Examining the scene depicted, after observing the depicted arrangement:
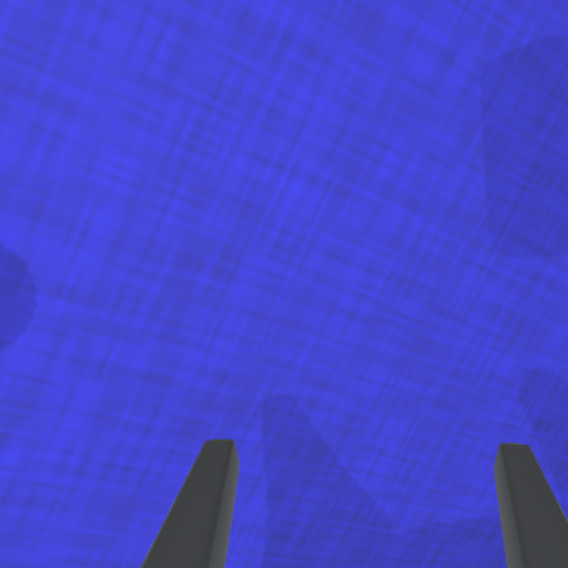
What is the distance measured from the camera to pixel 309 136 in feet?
0.441

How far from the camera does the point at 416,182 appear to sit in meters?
0.146

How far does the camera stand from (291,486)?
0.168 meters

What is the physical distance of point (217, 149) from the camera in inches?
5.13

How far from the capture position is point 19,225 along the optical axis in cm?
12.6

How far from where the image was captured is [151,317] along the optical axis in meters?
0.140

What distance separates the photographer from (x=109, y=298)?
0.445ft

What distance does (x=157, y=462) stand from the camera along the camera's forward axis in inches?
6.04

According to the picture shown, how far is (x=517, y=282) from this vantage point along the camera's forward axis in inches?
6.48
